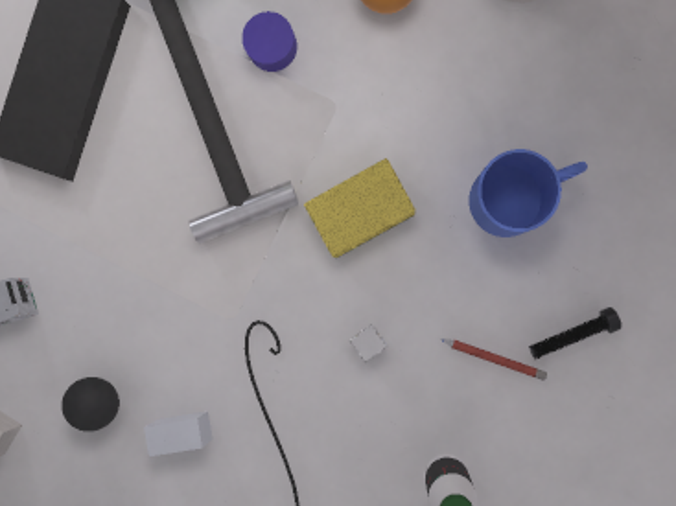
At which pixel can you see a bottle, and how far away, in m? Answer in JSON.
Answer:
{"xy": [450, 494], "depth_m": 0.598}

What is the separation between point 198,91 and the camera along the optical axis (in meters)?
0.717

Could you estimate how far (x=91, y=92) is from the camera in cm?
72.8

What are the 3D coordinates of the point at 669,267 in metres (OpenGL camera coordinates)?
(0.336, -0.015, -0.696)

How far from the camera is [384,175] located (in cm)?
69.2

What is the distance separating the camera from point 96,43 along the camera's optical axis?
730 millimetres

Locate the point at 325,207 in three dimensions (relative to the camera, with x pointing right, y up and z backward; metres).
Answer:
(-0.012, 0.045, -0.696)

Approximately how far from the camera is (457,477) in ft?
2.036

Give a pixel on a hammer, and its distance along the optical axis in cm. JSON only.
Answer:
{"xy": [201, 103], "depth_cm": 71.6}

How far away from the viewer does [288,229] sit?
2.393 ft

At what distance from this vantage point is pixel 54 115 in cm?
73.0

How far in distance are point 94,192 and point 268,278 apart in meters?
0.204

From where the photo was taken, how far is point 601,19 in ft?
2.338

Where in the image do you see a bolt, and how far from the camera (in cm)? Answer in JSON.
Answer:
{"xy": [579, 333], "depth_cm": 68.2}
